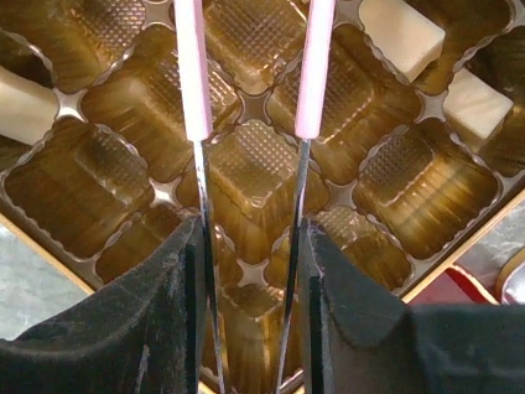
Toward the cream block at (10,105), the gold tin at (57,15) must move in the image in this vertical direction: down.
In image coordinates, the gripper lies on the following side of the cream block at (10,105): right.
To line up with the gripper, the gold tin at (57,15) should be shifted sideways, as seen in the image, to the right.
